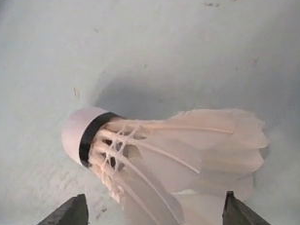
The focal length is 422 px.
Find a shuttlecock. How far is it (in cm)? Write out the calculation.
Position in the image: (171, 168)
Edges: (120, 204), (244, 110)
Span in the image = √((244 − 120)² + (204 − 110)²) = 156 px
True span ≈ 5.6 cm
Depth = focal length × true span / span in the image = 422 × 5.6 / 156 = 15.1 cm
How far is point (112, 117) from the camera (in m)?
0.18
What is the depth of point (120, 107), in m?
0.19
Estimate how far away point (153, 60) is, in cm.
18.3
